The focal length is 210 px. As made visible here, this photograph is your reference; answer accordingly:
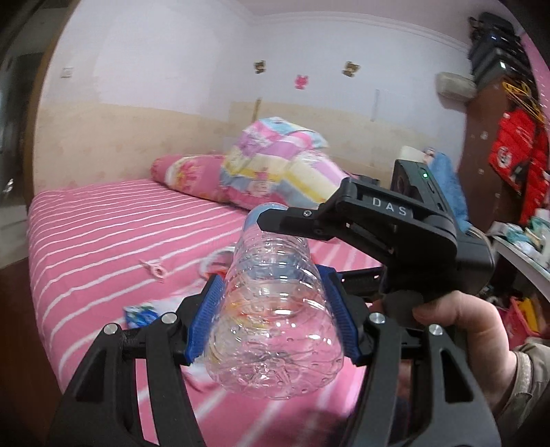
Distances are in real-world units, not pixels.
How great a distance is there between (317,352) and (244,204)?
0.853 metres

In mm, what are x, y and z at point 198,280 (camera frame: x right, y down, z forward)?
(-162, 123, 431)

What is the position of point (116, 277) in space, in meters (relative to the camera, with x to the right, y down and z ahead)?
(-0.331, 0.114, 0.346)

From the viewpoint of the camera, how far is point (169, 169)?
1.098 meters

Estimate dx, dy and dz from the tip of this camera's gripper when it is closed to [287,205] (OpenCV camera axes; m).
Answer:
(0.057, -0.108, 0.692)

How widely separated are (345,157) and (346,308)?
1944mm

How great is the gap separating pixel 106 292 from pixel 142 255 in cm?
16.1

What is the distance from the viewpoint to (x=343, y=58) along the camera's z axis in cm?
153.7

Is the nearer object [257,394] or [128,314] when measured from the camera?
[257,394]

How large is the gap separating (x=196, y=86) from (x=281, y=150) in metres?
1.576

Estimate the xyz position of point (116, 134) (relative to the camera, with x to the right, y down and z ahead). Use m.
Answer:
(-1.192, -0.677, 1.168)

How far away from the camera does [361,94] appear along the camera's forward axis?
1.583 m

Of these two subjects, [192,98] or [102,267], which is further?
[192,98]

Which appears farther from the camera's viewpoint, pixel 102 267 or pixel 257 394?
pixel 102 267

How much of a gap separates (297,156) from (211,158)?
1.723 ft

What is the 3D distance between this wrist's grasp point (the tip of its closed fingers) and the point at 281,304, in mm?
38

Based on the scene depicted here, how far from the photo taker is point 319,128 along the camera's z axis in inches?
73.06

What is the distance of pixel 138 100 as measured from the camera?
3.970 feet

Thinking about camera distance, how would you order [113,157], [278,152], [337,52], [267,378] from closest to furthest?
[267,378], [278,152], [113,157], [337,52]

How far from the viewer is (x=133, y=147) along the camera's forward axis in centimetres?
135.1

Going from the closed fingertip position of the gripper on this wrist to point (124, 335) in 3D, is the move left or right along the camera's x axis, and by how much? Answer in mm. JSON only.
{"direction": "left", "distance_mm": 60}

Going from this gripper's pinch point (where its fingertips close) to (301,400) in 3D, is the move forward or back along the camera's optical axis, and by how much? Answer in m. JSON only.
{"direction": "forward", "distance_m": 0.090}

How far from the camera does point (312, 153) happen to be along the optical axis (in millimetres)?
857

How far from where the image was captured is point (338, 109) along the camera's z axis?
67.93 inches

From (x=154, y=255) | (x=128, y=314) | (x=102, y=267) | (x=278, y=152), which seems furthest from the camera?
(x=278, y=152)

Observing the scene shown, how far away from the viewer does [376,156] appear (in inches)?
65.83

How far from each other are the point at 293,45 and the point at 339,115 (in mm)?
1028
